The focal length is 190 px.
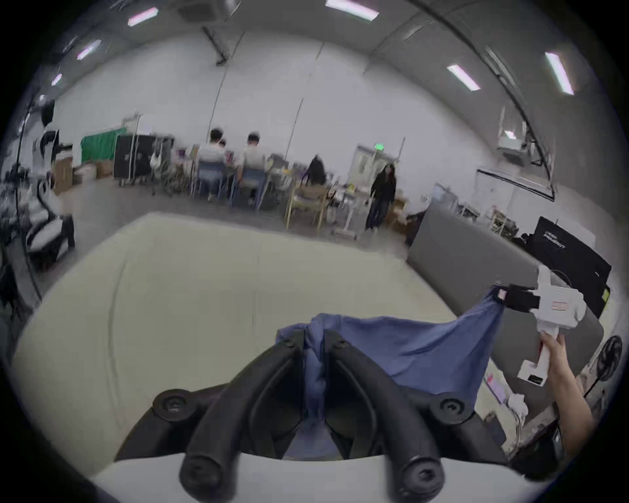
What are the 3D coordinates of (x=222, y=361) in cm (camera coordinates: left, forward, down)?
(23.5, 38.6, 27.9)

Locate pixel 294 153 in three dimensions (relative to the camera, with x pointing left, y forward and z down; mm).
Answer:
(617, 5119, -2992)

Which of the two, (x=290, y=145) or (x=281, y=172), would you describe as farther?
(x=290, y=145)

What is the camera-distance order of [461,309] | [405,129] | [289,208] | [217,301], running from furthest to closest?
[405,129] > [289,208] > [461,309] > [217,301]

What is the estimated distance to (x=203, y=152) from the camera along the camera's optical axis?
2.33 metres

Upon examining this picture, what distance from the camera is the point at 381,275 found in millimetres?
1073

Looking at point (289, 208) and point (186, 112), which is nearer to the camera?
point (289, 208)

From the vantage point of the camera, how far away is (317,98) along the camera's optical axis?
436.1 centimetres

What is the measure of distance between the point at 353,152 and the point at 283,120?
2405 mm

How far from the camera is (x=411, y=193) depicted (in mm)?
6261

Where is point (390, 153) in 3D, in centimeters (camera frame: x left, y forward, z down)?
(-257.0, 546.7, -337.7)

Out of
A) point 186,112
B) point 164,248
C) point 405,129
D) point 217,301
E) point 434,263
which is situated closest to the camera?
point 217,301

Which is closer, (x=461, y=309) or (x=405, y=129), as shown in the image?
(x=461, y=309)

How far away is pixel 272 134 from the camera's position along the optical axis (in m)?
4.74

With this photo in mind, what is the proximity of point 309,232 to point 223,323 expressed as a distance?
2543 millimetres

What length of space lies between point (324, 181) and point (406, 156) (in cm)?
490.6

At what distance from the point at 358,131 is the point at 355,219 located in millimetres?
2945

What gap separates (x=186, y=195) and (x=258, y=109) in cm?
341.3

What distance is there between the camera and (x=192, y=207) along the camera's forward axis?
2627 millimetres

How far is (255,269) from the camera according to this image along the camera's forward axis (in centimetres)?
78.9

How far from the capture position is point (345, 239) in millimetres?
3181

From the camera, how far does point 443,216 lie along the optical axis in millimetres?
1085

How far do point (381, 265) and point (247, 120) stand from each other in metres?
5.66
